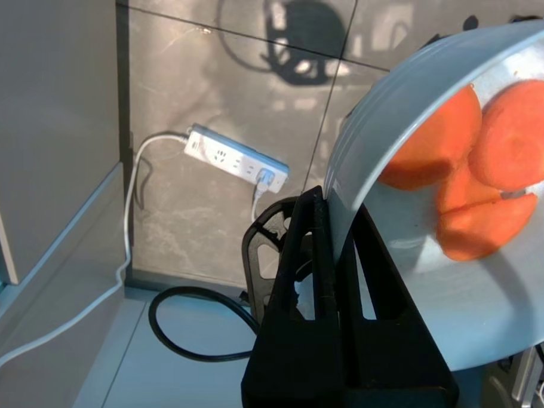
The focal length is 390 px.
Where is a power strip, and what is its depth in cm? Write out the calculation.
Pixel: (211, 147)
Endpoints: (189, 138), (286, 180)
Apparent size = √((286 − 189)² + (180 − 138)²) = 106 px
True size ≈ 20.9 cm
Depth = focal length × true size / apparent size = 390 × 20.9 / 106 = 76.9 cm
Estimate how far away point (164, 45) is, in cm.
67.7
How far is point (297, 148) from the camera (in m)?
0.79
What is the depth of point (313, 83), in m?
0.71
